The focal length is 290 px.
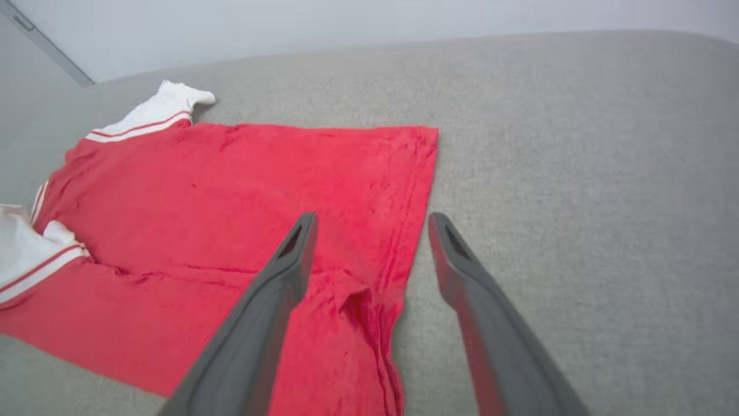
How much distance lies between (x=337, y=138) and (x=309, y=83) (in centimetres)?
12.1

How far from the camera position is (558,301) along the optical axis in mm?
171

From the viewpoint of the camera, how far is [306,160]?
0.264 metres

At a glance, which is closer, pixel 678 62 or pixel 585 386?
pixel 585 386

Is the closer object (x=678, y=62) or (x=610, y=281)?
(x=610, y=281)

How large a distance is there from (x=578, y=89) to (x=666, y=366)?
0.232m

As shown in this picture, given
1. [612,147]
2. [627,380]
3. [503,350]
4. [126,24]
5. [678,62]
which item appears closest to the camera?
[503,350]

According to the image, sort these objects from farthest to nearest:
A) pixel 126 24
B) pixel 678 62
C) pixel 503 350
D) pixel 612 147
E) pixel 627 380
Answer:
pixel 126 24 > pixel 678 62 > pixel 612 147 > pixel 627 380 > pixel 503 350

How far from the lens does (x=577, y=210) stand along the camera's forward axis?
0.197 metres

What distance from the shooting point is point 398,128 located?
0.863 ft

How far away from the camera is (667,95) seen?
24.5 cm

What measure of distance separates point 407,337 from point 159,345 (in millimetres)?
180

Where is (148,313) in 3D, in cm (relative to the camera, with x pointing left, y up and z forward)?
(17.1, -8.4, 21.5)

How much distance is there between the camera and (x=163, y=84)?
408 millimetres

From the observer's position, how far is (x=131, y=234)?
0.254 m

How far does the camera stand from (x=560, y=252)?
0.184 m

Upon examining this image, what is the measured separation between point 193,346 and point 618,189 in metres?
0.324

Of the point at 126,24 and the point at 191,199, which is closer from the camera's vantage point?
the point at 191,199

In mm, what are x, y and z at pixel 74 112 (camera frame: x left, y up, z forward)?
(492, 154, 451)

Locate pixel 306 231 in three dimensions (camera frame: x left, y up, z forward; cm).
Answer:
(2.1, -0.9, 9.6)

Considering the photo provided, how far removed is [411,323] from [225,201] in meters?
0.190

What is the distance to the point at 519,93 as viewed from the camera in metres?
0.272

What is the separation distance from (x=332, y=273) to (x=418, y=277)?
5.9 centimetres
